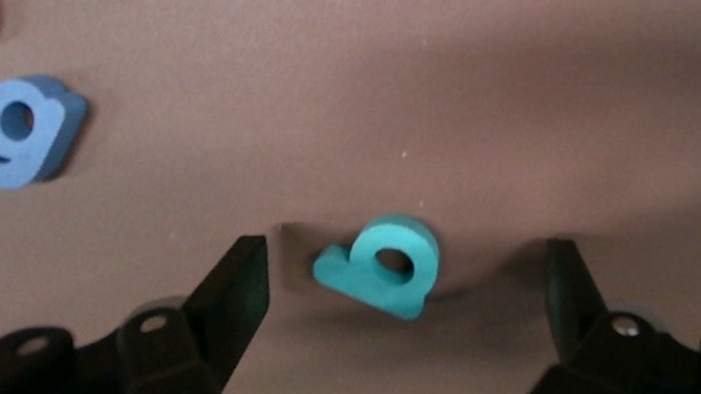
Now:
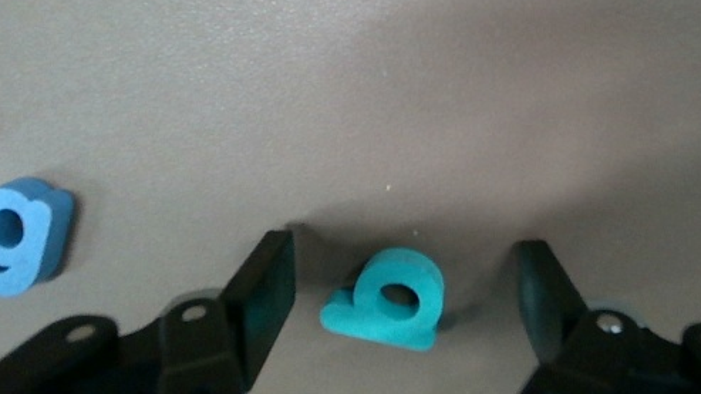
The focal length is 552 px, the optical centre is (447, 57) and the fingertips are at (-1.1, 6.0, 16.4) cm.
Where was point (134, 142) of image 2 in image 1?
[159, 61]
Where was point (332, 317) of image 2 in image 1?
[325, 270]
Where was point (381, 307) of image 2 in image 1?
[375, 269]
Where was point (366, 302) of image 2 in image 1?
[361, 261]
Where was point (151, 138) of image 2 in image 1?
[178, 60]
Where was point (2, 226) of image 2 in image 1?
[11, 118]
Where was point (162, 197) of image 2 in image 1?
[177, 120]
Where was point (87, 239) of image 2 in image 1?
[93, 148]
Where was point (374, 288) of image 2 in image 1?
[371, 249]
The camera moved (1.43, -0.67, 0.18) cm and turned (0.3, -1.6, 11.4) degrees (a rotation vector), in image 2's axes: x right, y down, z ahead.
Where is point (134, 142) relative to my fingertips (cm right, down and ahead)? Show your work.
Match in image 1: (159, 61)
Lens distortion: small
With the camera's turn undone = (159, 61) rotated by (-0.3, 1.6, -11.4) degrees = (185, 118)
Parallax in x = 185 − 134 = 51 px
Pixels from centre = 185 − 447 = -262 px
Depth = (focal length × move right − pixels from centre × move ahead) / parallax = (552 × 1.43 − (-262) × 0.18) / 51 = (789.36 − (-47.16)) / 51 = 836.52 / 51 = 16.4 cm
Right of the camera = (x − centre x) × depth / focal length = (134 − 447) × 16.4 / 552 = -9.3 cm
Down from the camera = (y − centre y) × depth / focal length = (142 − 57) × 16.4 / 552 = 2.5 cm
From the fingertips = (right, down, depth) − fingertips = (-9.3, 2.5, 16.4) − (-1.1, 6.0, 16.4) = (-8.2, -3.5, 0.0) cm
Between the fingers? no
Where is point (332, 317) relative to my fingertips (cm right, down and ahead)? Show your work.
Match in image 1: (325, 270)
Lens distortion: small
With the camera's turn undone = (325, 270) rotated by (-0.3, 1.6, -11.4) degrees = (385, 291)
Parallax in x = 385 − 332 = 53 px
Pixels from centre = 385 − 447 = -62 px
Depth = (focal length × move right − pixels from centre × move ahead) / parallax = (552 × 1.43 − (-62) × 0.18) / 53 = (789.36 − (-11.16)) / 53 = 800.52 / 53 = 15.1 cm
Right of the camera = (x − centre x) × depth / focal length = (332 − 447) × 15.1 / 552 = -3.1 cm
Down from the camera = (y − centre y) × depth / focal length = (317 − 57) × 15.1 / 552 = 7.1 cm
From the fingertips = (right, down, depth) − fingertips = (-3.1, 7.1, 15.1) − (-1.1, 6.0, 16.4) = (-2.0, 1.1, -1.3) cm
Between the fingers? maybe
